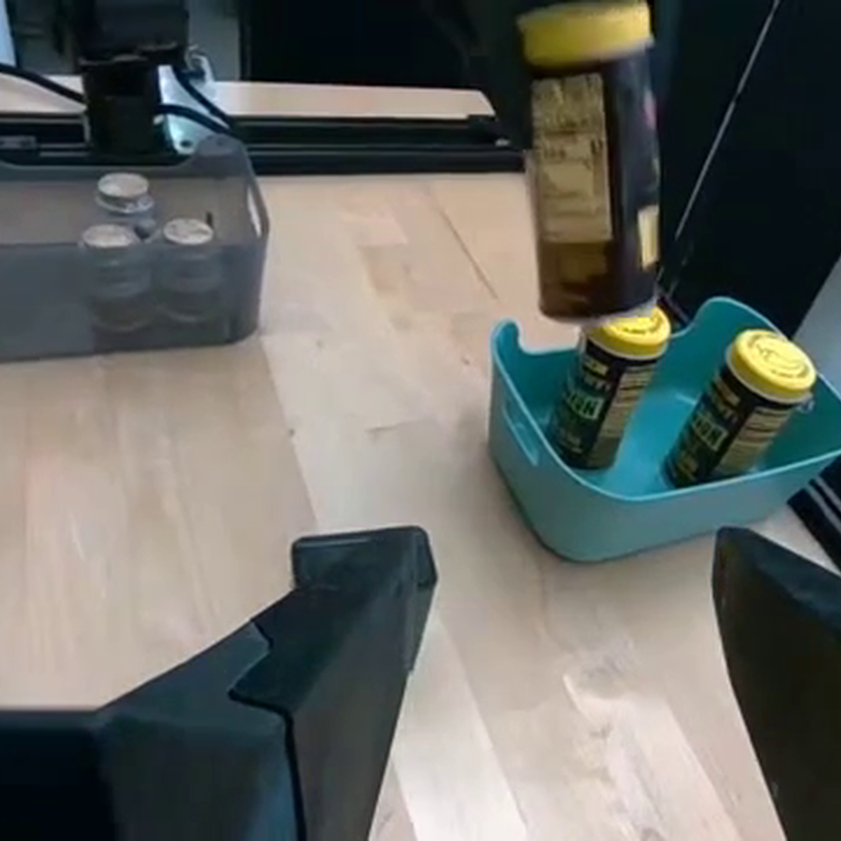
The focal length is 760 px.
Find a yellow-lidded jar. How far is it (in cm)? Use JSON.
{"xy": [587, 160], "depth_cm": 26.9}
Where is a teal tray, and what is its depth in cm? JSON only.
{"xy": [678, 505], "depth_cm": 39.3}
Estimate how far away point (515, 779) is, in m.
0.340
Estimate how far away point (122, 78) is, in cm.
54.3
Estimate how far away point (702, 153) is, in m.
1.574
